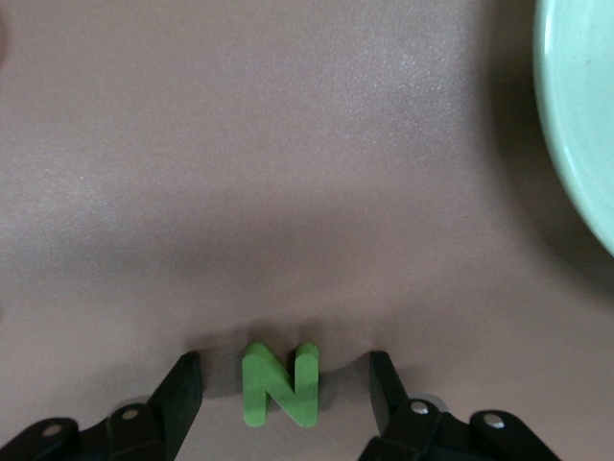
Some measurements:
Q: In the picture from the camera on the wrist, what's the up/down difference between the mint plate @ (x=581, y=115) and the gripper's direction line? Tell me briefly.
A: Around 103 mm up, I think.
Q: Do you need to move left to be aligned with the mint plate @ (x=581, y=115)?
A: Nope.
